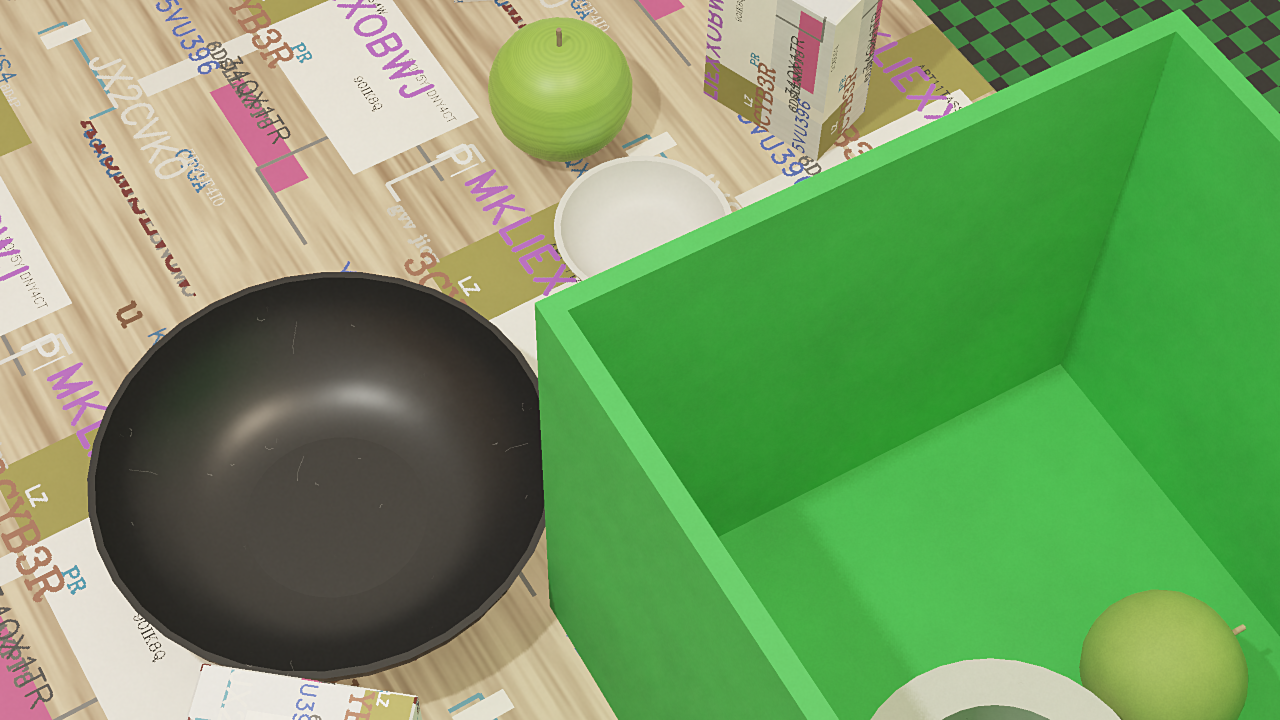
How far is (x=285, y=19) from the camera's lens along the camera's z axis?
1.008m

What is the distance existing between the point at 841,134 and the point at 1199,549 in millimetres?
261

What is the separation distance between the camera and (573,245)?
3.024 feet

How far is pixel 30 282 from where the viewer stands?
0.920 meters

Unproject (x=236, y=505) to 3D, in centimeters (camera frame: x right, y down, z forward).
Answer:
(-16.9, 6.1, 85.4)

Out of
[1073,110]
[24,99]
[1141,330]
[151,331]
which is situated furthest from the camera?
[24,99]

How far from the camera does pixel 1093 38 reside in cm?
205.0

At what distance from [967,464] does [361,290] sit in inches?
10.61

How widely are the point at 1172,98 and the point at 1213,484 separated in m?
0.175

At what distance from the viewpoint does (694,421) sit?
29.81 inches

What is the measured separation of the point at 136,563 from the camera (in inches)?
31.96

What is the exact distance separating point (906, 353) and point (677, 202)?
174 millimetres

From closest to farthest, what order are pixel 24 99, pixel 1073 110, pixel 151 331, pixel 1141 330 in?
1. pixel 1073 110
2. pixel 1141 330
3. pixel 151 331
4. pixel 24 99

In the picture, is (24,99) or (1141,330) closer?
(1141,330)

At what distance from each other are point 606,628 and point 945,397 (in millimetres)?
195

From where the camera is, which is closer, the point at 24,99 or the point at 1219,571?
the point at 1219,571

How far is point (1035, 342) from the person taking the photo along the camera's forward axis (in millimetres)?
867

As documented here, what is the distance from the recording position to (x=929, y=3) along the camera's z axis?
207.3cm

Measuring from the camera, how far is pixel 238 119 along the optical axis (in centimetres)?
97.3

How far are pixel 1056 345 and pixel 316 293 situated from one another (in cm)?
31.9

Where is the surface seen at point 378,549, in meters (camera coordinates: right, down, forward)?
(-0.108, 0.079, 0.844)

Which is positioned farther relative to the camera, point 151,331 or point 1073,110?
point 151,331

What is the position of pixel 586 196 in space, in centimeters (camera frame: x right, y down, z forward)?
(-2.5, -7.5, 93.3)
